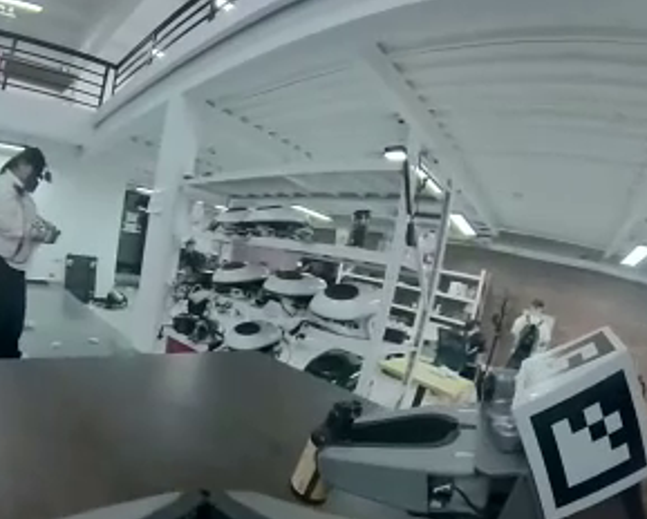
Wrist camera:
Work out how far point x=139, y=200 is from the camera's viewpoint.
Depth: 5.459 m.
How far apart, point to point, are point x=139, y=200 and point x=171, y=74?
Close to 3.315 m.
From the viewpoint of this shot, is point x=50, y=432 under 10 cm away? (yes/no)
No.
